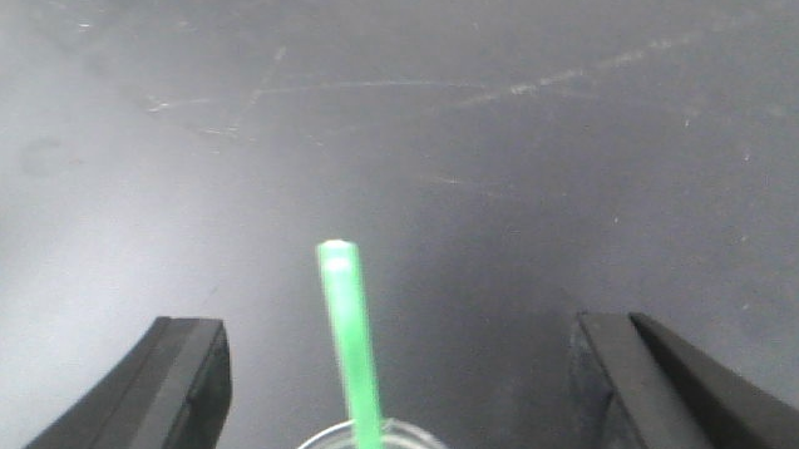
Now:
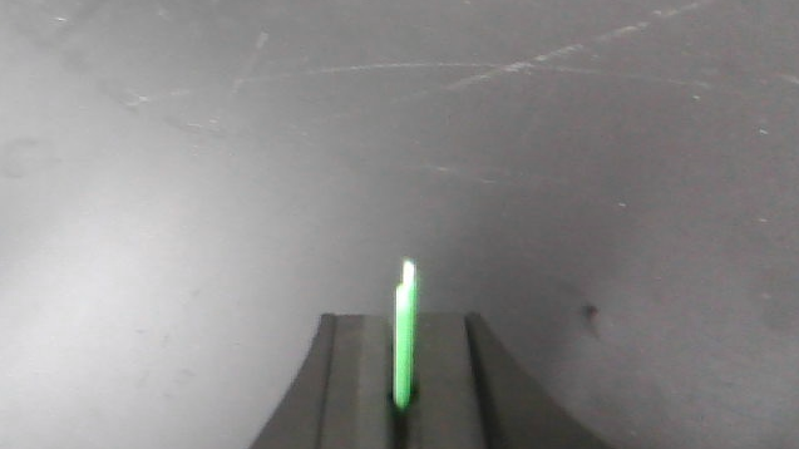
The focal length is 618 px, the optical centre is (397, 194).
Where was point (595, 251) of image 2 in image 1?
[590, 262]
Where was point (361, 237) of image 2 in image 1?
[372, 243]
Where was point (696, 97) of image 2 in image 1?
[687, 123]
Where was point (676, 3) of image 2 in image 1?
[670, 35]
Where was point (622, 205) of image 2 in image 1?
[617, 220]
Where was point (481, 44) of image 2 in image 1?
[488, 66]
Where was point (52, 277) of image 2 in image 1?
[73, 272]
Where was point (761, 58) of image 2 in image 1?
[747, 90]
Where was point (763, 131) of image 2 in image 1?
[746, 157]
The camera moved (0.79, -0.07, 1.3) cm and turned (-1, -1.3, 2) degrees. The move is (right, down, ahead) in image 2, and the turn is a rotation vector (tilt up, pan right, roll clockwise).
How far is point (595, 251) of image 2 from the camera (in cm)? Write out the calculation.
Same point in image 1: (590, 262)
Lens distortion: small
Without the rotation = (590, 262) rotated by (1, 1.3, -2) degrees = (607, 245)
Shift in x = 607 - 595 = 12 px
Pixels from centre = 607 - 397 = 210 px
Depth = (focal length × move right - pixels from centre × move ahead) / shift = (618 × 0.79 - 210 × 1.3) / 12 = (488.22 - 273) / 12 = 215.22 / 12 = 17.9 cm
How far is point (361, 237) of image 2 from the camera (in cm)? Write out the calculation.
Same point in image 1: (372, 243)
Lens distortion: small
Without the rotation = (372, 243) rotated by (1, 1.3, -2) degrees = (388, 233)
Shift in x = 388 - 361 = 27 px
Pixels from centre = 388 - 397 = -9 px
Depth = (focal length × move right - pixels from centre × move ahead) / shift = (618 × 0.79 - (-9) × 1.3) / 27 = (488.22 - (-11.7)) / 27 = 499.92 / 27 = 18.5 cm
